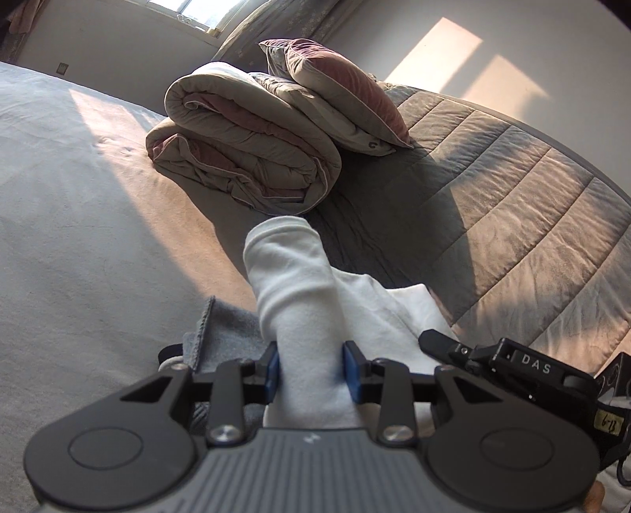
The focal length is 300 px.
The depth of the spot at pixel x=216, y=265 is forty-five centimetres.
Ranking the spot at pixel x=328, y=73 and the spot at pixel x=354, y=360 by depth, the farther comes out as the spot at pixel x=328, y=73.
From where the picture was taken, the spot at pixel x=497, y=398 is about seven centimetres away.
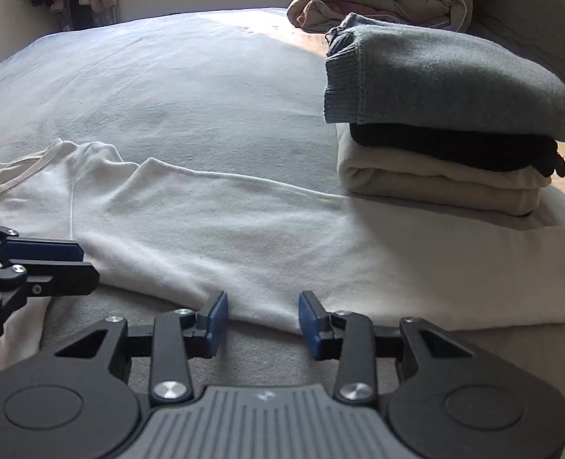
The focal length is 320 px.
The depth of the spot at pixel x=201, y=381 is thirteen centimetres.
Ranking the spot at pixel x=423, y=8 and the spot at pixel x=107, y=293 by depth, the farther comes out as the spot at pixel x=423, y=8.
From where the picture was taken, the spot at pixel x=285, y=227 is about twenty-one centimetres away.
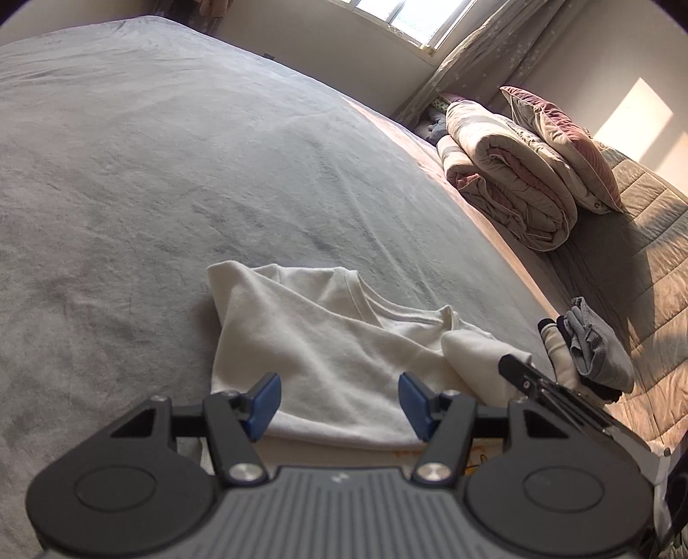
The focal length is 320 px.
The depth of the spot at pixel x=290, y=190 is thirty-eight centimetres.
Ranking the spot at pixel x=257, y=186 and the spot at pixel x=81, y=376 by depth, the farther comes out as the spot at pixel x=257, y=186.
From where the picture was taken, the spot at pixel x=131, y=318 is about seventeen centimetres away.
